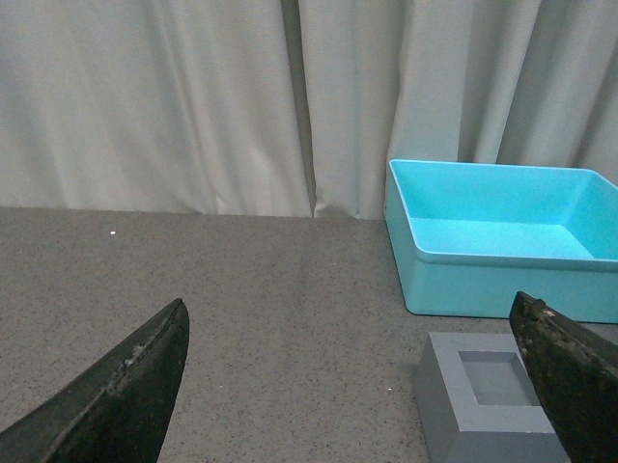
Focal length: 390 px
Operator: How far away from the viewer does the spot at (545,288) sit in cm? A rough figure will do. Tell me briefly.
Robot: Depth: 42 cm.
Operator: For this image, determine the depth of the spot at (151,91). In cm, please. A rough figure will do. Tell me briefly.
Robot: About 54 cm.
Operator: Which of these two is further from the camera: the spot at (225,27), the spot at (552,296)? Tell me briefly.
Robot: Probably the spot at (225,27).
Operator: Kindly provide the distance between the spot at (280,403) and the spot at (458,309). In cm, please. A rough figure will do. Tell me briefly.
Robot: Approximately 23 cm.
